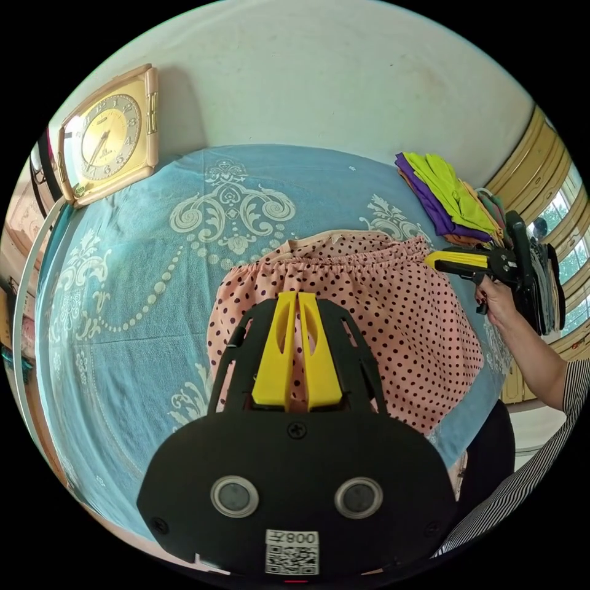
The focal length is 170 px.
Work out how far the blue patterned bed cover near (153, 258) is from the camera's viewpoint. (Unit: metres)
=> It's roughly 0.236 m from the lens.
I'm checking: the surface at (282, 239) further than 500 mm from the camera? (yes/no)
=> no
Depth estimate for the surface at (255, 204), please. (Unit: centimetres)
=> Estimated at 31.8 cm.
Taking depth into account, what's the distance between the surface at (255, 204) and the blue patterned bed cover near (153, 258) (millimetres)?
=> About 223 mm apart.
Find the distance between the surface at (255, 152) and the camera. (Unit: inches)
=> Approximately 15.8 in.
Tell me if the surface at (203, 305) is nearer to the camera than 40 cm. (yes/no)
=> yes
